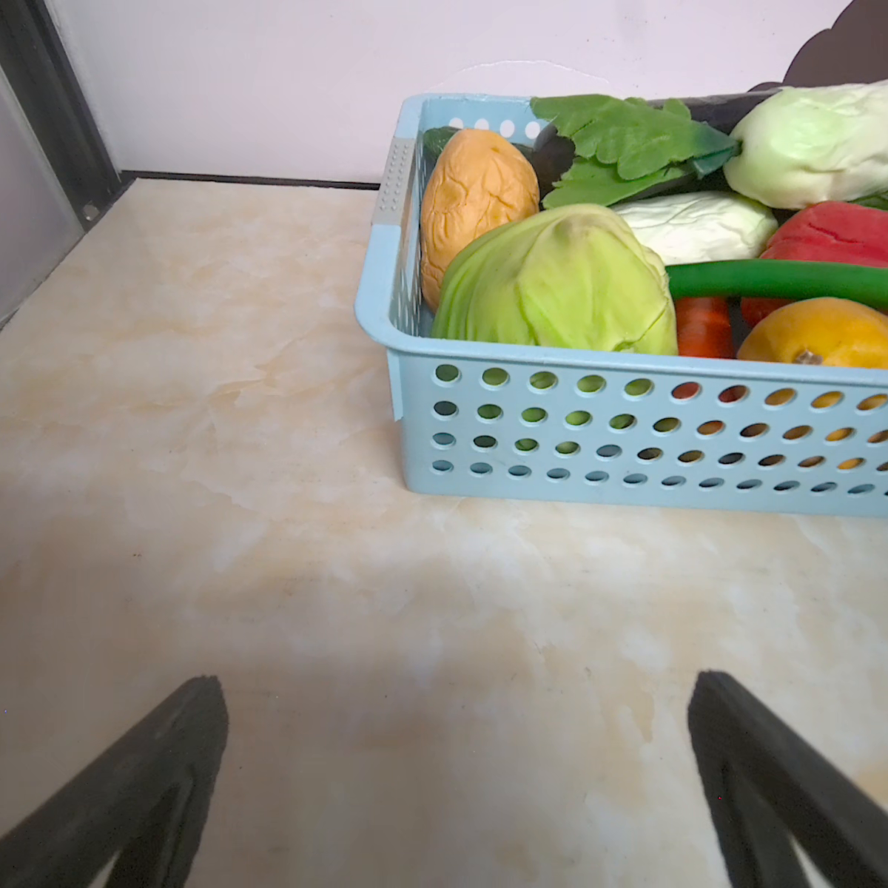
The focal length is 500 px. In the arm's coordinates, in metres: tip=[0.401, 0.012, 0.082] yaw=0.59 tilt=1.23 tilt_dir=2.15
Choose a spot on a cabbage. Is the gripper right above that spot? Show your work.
Cabbage: pixel (560, 282)
Where the gripper would land: (440, 787)
Gap right in the picture ≈ 0.037 m
Gap up in the picture ≈ 0.117 m
Picture right, in the arm's axes = (cos(yaw), sin(yaw)) = (cos(0.59), sin(0.59)) = (0.831, 0.556)
Picture up, in the arm's axes = (-sin(yaw), cos(yaw)) = (-0.556, 0.831)
Move = gap right × picture right + gap up × picture up = 0.037 × (0.831, 0.556) + 0.117 × (-0.556, 0.831) = (-0.034, 0.118) m
New position = tip + move = (0.401, 0.012) + (-0.034, 0.118) = (0.367, 0.130) m
Length of the move = √((-0.034)² + 0.118²) = 0.123 m
Lined up (within 0.02 m)? 0.123 ≥ 0.02, so no
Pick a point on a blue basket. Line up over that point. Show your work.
Blue basket: pixel (521, 420)
Where the gripper would land: (440, 787)
Gap right in the picture ≈ 0.025 m
Gap up in the picture ≈ 0.086 m
Picture right, in the arm's axes = (cos(yaw), sin(yaw)) = (cos(0.59), sin(0.59)) = (0.831, 0.556)
Picture up, in the arm's axes = (-sin(yaw), cos(yaw)) = (-0.556, 0.831)
Move = gap right × picture right + gap up × picture up = 0.025 × (0.831, 0.556) + 0.086 × (-0.556, 0.831) = (-0.027, 0.085) m
New position = tip + move = (0.401, 0.012) + (-0.027, 0.085) = (0.374, 0.097) m
Length of the move = √((-0.027)² + 0.085²) = 0.089 m
Lined up before moving (within 0.02 m)? 0.089 ≥ 0.02, so no
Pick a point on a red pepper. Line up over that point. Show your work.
Red pepper: pixel (832, 232)
Where the gripper would land: (440, 787)
Gap right in the picture ≈ 0.170 m
Gap up in the picture ≈ 0.178 m
Picture right, in the arm's axes = (cos(yaw), sin(yaw)) = (cos(0.59), sin(0.59)) = (0.831, 0.556)
Picture up, in the arm's axes = (-sin(yaw), cos(yaw)) = (-0.556, 0.831)
Move = gap right × picture right + gap up × picture up = 0.170 × (0.831, 0.556) + 0.178 × (-0.556, 0.831) = (0.042, 0.242) m
New position = tip + move = (0.401, 0.012) + (0.042, 0.242) = (0.443, 0.254) m
Length of the move = √(0.042² + 0.242²) = 0.246 m
Lined up before moving (within 0.02 m)? 0.246 ≥ 0.02, so no
